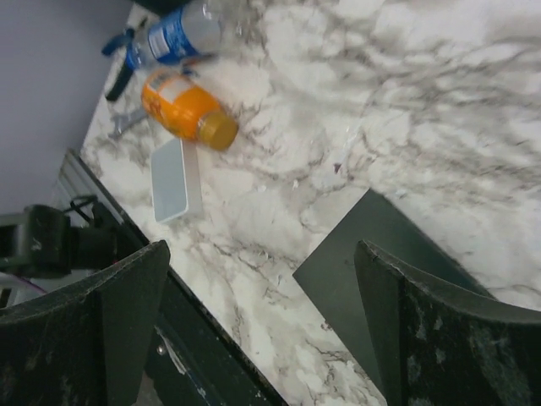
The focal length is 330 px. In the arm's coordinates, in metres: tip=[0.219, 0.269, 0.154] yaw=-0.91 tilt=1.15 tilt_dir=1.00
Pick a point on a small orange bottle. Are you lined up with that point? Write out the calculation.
Small orange bottle: at (188, 112)
Spot straight below the gripper: (379, 253)
Gap right in the image ≈ -0.179 m
Gap up in the image ≈ 0.154 m
Image right, in the arm's axes = (cos(yaw), sin(yaw)) = (cos(-0.91), sin(-0.91)) = (0.614, -0.790)
Image up, in the arm's axes = (-sin(yaw), cos(yaw)) = (0.790, 0.614)
Move = gap right × image right + gap up × image up = -0.179 × (0.614, -0.790) + 0.154 × (0.790, 0.614) = (0.012, 0.236) m
New position = tip + move = (0.219, 0.269) + (0.012, 0.236) = (0.231, 0.505) m
Length of the move = √(0.012² + 0.236²) = 0.236 m
Lined up (within 0.02 m)? 0.236 ≥ 0.02, so no
